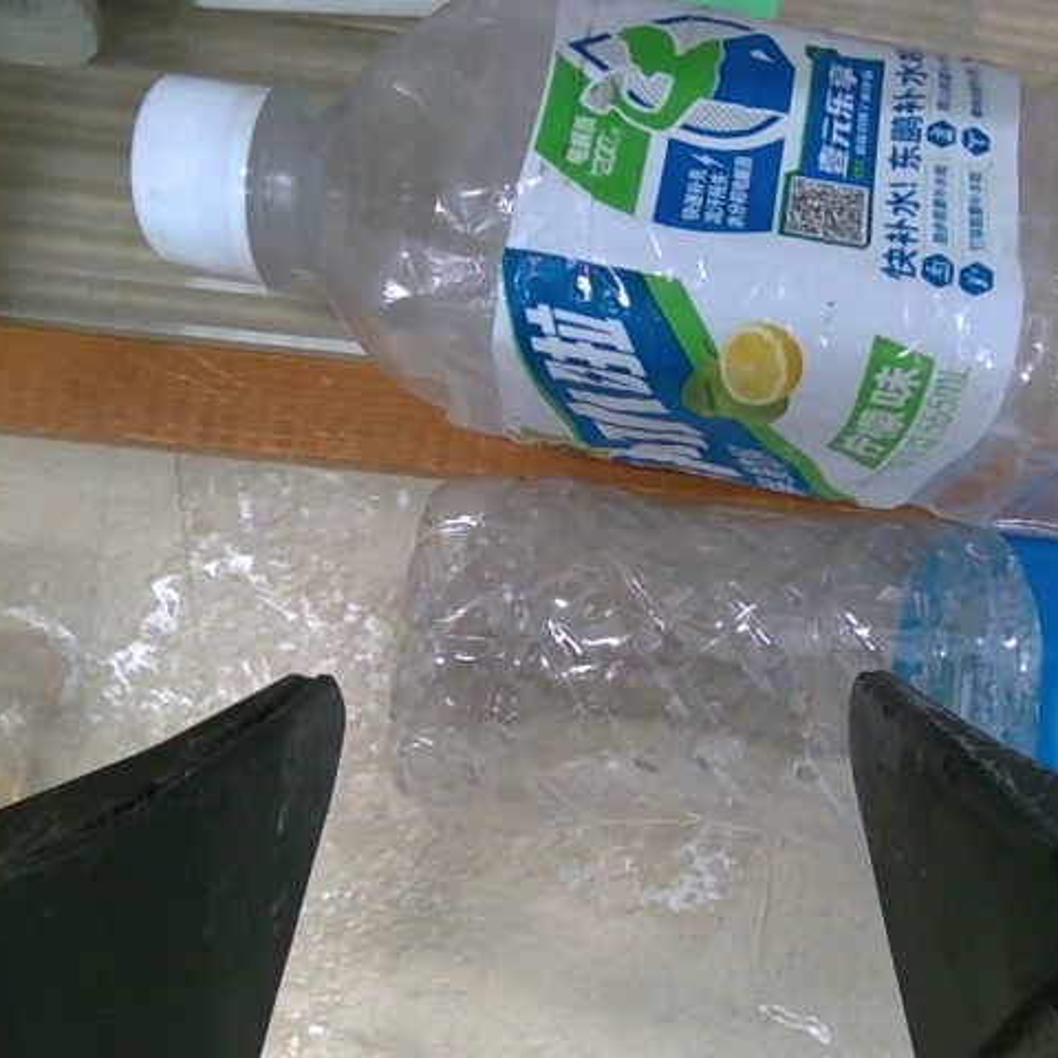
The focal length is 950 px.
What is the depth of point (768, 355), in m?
0.130
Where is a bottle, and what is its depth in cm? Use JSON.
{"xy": [732, 247], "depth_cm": 12.5}
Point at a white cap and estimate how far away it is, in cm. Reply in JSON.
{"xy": [195, 131], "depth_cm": 14.1}
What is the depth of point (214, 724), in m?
0.115
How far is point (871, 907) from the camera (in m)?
0.210
